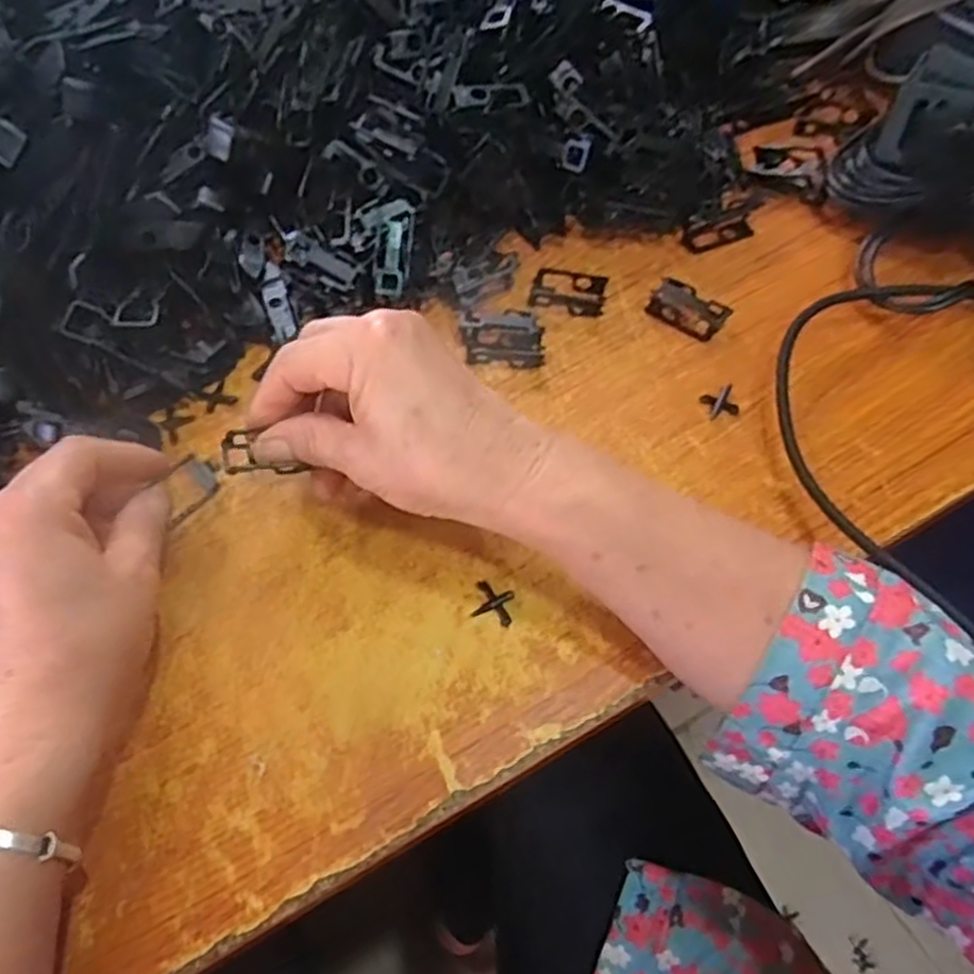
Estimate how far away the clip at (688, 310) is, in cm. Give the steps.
Endpoints: (653, 290), (722, 328)
True span ~ 4.1 cm
Apparent span = sqrt((722 - 653)**2 + (328 - 290)**2) = 79 px
Focal length ~ 780 px
Distance from the camera = focal length * true span / apparent span = 780 * 4.1 / 79 = 40.5 cm
